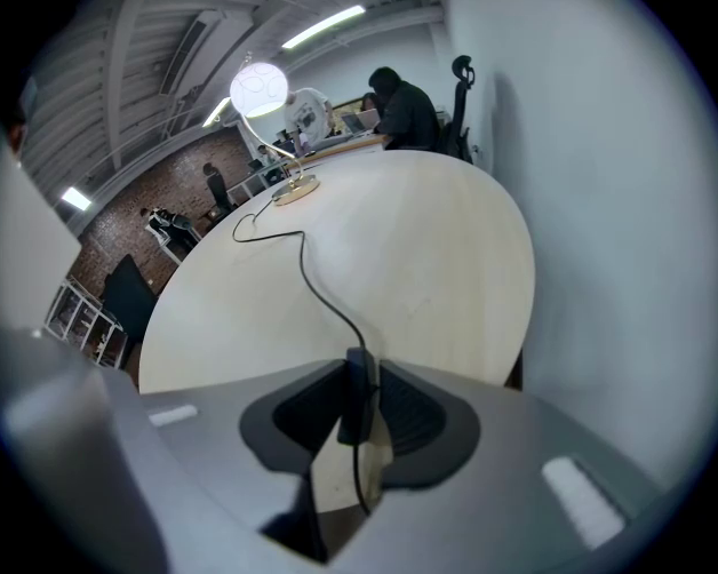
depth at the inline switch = 10.0 cm.
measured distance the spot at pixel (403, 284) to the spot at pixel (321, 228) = 17.9 cm.
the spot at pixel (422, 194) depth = 25.3 cm.
